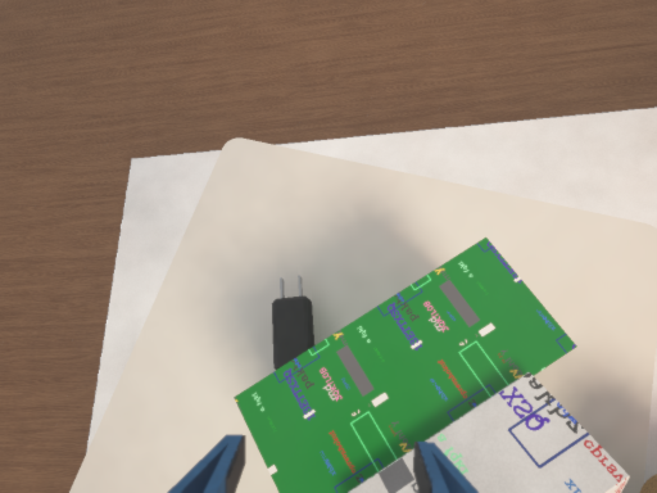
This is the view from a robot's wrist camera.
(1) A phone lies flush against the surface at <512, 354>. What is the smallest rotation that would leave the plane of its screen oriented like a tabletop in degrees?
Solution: 0
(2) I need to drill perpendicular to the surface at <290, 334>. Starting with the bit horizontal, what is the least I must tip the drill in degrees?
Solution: 90
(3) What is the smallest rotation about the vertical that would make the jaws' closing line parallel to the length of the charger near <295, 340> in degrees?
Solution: 84
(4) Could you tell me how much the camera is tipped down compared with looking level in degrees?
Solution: 69
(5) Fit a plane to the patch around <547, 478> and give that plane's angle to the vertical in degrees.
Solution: 65
